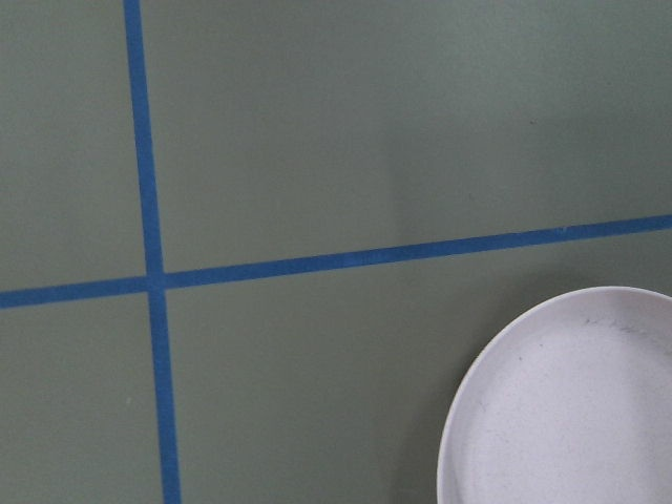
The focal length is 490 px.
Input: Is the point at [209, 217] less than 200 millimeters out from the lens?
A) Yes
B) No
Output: B
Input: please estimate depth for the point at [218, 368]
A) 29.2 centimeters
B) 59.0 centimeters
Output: A
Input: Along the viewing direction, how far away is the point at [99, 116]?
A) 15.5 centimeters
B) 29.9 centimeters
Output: B
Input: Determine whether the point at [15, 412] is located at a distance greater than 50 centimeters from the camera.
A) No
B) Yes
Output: A
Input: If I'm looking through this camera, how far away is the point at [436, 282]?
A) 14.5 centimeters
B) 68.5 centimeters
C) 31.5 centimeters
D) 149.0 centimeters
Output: C
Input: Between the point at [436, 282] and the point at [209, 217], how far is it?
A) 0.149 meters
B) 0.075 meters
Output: A
